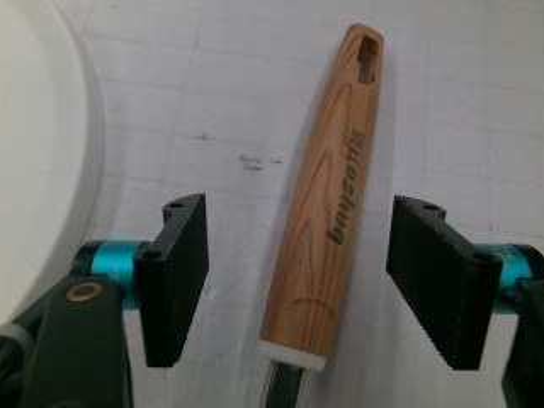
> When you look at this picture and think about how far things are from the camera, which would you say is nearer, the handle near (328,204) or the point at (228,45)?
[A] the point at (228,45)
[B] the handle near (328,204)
B
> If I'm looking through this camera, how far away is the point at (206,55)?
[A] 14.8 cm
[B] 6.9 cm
A
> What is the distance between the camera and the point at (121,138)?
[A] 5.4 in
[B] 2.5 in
A
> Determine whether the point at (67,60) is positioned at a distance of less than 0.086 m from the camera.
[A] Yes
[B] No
B
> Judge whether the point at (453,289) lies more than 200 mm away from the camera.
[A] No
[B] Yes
A
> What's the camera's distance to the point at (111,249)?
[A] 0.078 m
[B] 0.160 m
A
